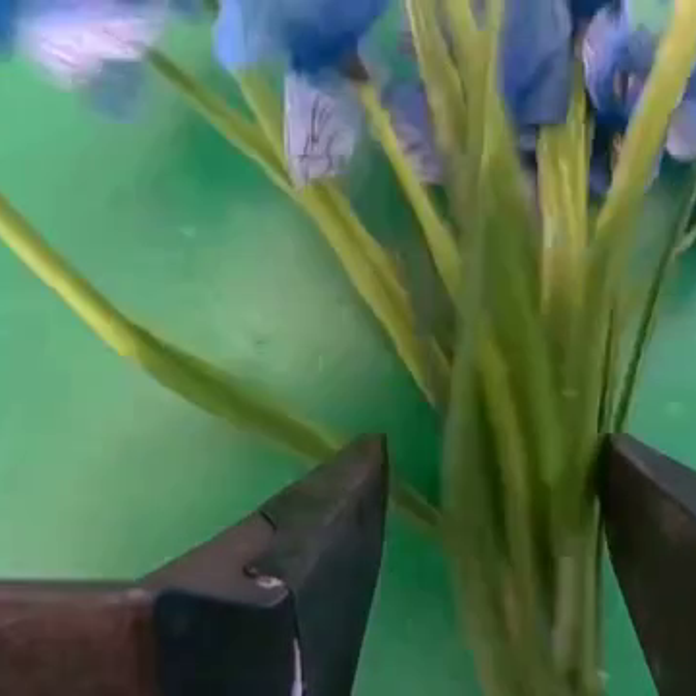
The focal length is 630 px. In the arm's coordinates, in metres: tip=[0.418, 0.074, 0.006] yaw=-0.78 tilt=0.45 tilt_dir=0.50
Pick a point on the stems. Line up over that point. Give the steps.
Stems: at (499, 561)
Where the gripper would land: (475, 463)
Error right in the picture ≈ 0.003 m
Error up in the picture ≈ -0.016 m
Picture right, in the arm's axes = (cos(yaw), sin(yaw)) = (cos(-0.78), sin(-0.78)) = (0.711, -0.703)
Picture up, in the arm's axes = (-sin(yaw), cos(yaw)) = (0.703, 0.711)
Move = error right × picture right + error up × picture up = 0.003 × (0.711, -0.703) + (-0.016) × (0.703, 0.711) = (-0.009, -0.013) m
Target = tip + move = (0.418, 0.074) + (-0.009, -0.013) = (0.409, 0.061) m
Length of the move = √((-0.009)² + (-0.013)²) = 0.016 m
Lined up to begin with (within 0.02 m)? 0.016 < 0.02, so yes
